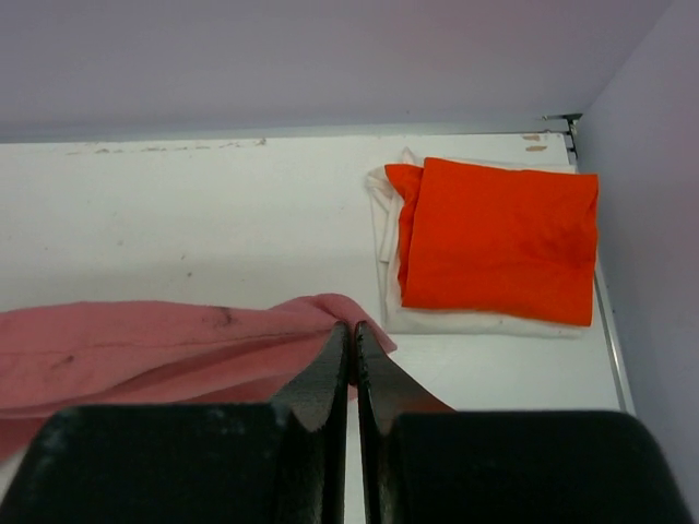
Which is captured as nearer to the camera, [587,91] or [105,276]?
[105,276]

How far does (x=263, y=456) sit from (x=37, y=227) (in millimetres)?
699

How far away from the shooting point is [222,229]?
581 mm

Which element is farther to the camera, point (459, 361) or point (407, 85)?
point (407, 85)

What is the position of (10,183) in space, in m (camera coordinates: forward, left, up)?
(0.599, 0.491, 0.120)

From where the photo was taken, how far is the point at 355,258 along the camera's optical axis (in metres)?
0.571

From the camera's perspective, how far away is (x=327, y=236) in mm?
580

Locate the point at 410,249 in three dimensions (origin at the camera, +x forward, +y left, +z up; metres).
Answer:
(0.527, -0.063, 0.024)

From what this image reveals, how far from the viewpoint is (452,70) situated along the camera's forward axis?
557mm

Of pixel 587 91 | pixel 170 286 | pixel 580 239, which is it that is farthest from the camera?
pixel 587 91

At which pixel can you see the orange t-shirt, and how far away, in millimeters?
[497,241], 524 millimeters

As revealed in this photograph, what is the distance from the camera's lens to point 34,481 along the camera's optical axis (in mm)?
31

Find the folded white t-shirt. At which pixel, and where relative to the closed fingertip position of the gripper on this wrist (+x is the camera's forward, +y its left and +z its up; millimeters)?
(437, 319), offset (370, -97, -43)

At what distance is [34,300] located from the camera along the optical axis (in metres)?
0.546

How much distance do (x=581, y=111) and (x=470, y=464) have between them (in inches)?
29.45

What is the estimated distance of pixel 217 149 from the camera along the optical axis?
620 millimetres

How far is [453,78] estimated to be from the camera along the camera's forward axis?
57.0 centimetres

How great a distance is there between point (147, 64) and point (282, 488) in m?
0.609

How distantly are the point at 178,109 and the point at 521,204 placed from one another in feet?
1.586
